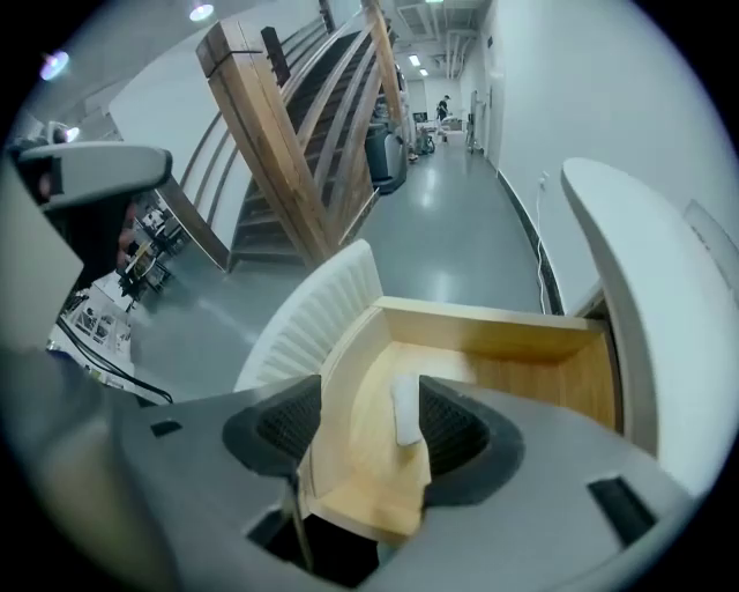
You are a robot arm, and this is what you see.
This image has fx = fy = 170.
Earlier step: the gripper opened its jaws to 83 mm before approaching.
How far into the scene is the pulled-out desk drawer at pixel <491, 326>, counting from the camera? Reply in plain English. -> 0.159 m or so.
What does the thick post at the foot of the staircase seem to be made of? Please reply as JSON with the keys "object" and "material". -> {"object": "staircase post", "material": "wood"}
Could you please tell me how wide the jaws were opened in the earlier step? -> The jaws were opened to 83 mm.
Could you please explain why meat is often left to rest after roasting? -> Resting lets the juices settle back through the meat, so less is lost when it is carved.
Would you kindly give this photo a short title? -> Gripper above an open drawer
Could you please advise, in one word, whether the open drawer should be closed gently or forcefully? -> Gently
